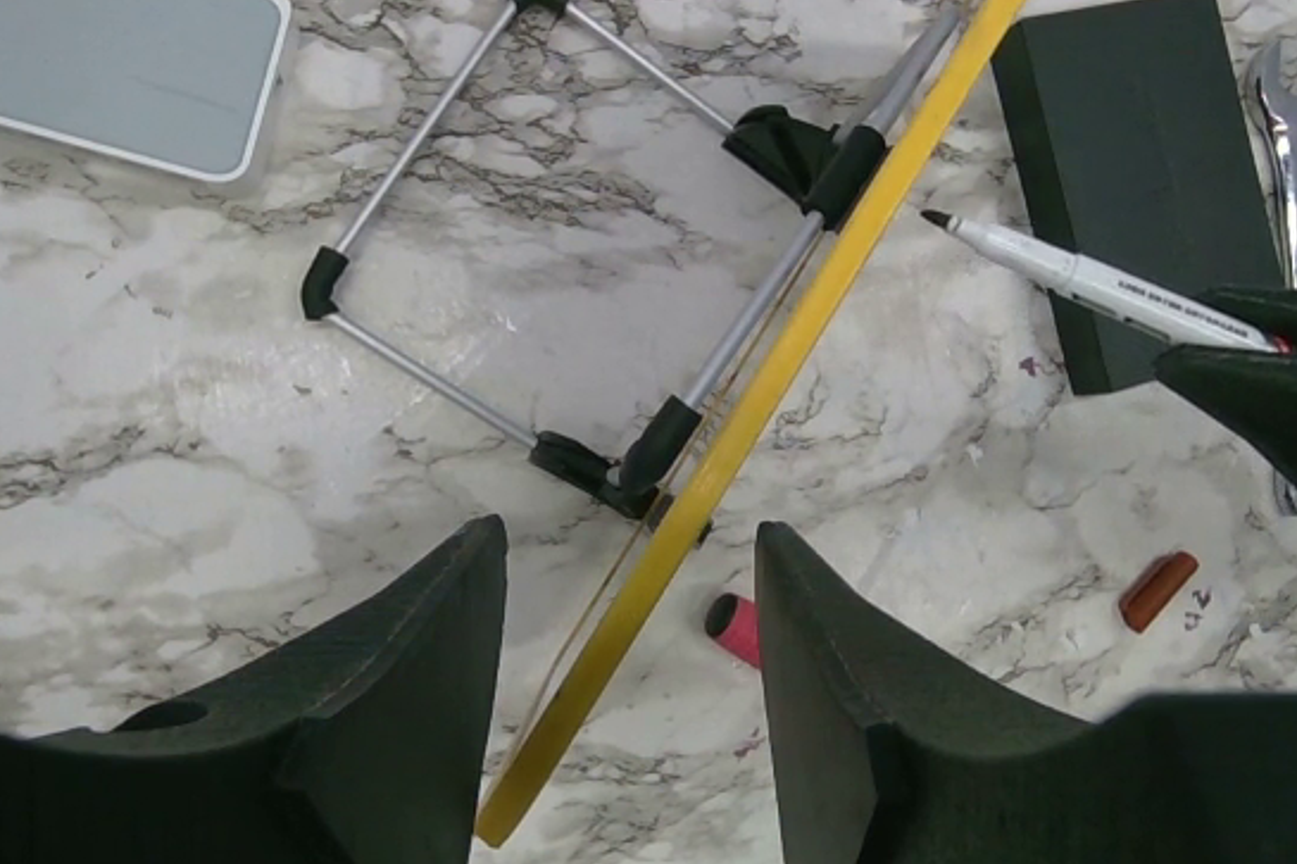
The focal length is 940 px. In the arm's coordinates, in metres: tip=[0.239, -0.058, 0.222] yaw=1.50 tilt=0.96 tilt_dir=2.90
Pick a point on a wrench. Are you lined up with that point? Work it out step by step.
Wrench: pixel (1291, 115)
Going straight down, the gripper lands at: (629, 541)
Gap right in the image ≈ 0.350 m
Gap up in the image ≈ 0.182 m
Image right, in the arm's axes = (cos(yaw), sin(yaw)) = (cos(1.50), sin(1.50)) = (0.071, 0.997)
Image up, in the arm's axes = (-sin(yaw), cos(yaw)) = (-0.997, 0.071)
Move = gap right * image right + gap up * image up = 0.350 * (0.071, 0.997) + 0.182 * (-0.997, 0.071) = (-0.157, 0.362) m
Target = tip + move = (0.239, -0.058) + (-0.157, 0.362) = (0.082, 0.304) m
Length of the move = sqrt((-0.157)^2 + 0.362^2) = 0.395 m
Lined up (within 0.02 m)? 0.395 >= 0.02, so no
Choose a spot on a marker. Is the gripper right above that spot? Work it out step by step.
Marker: pixel (1088, 282)
Going straight down, the gripper lands at: (629, 541)
Gap right in the image ≈ 0.110 m
Gap up in the image ≈ 0.055 m
Image right, in the arm's axes = (cos(yaw), sin(yaw)) = (cos(1.50), sin(1.50)) = (0.071, 0.997)
Image up, in the arm's axes = (-sin(yaw), cos(yaw)) = (-0.997, 0.071)
Move = gap right * image right + gap up * image up = 0.110 * (0.071, 0.997) + 0.055 * (-0.997, 0.071) = (-0.047, 0.114) m
Target = tip + move = (0.239, -0.058) + (-0.047, 0.114) = (0.192, 0.056) m
Length of the move = sqrt((-0.047)^2 + 0.114^2) = 0.123 m
Lined up (within 0.02 m)? 0.123 >= 0.02, so no
